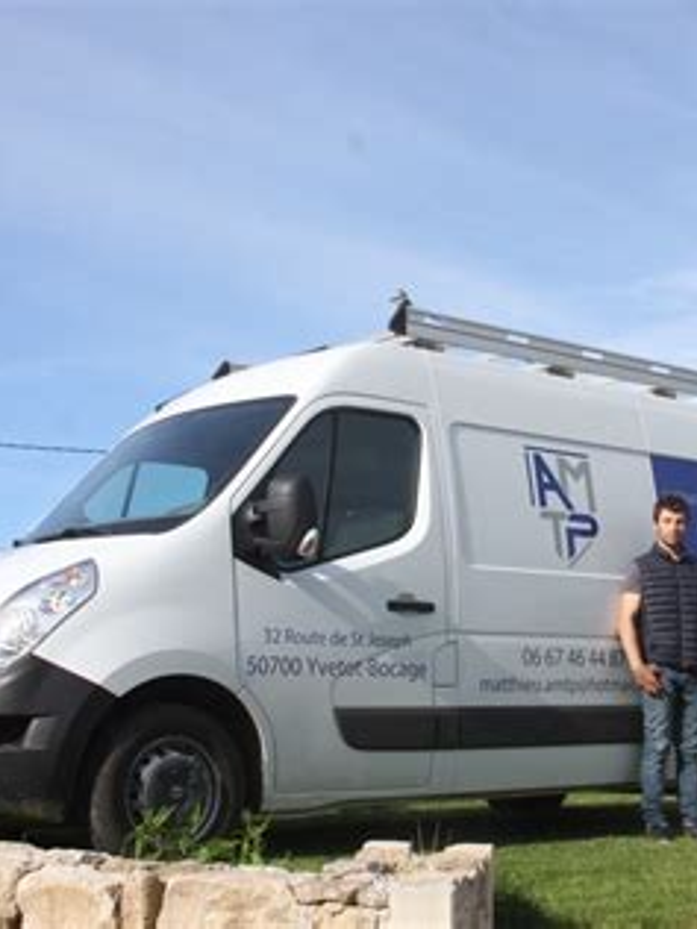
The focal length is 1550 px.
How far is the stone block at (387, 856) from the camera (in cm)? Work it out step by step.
Endpoints: (354, 856), (413, 856)
Real size ≈ 19.8 cm
Size in pixels = 413 - 354 = 59 px
Depth = focal length · real size / size in pixels = 1550 · 19.8 / 59 = 520.2 cm
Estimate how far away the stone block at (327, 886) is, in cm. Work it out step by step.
Endpoints: (291, 887), (373, 888)
Real size ≈ 23.9 cm
Size in pixels = √((373 - 291)² + (888 - 887)²) = 82 px
Depth = focal length · real size / size in pixels = 1550 · 23.9 / 82 = 451.8 cm
